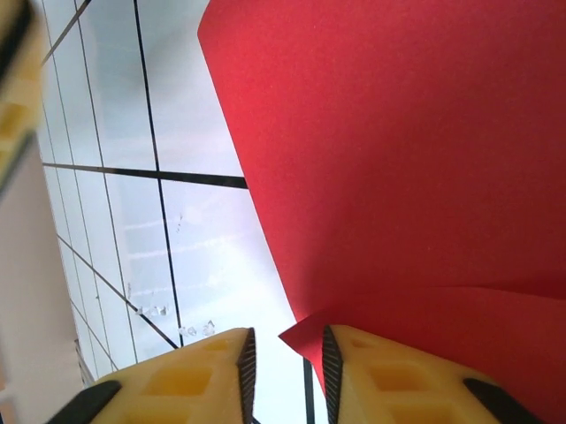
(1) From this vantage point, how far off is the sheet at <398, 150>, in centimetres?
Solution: 7.2 cm
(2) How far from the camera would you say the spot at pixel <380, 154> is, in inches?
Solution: 3.0 in
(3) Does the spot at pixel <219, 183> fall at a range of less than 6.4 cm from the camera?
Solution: no
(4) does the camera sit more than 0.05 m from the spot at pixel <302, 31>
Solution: yes
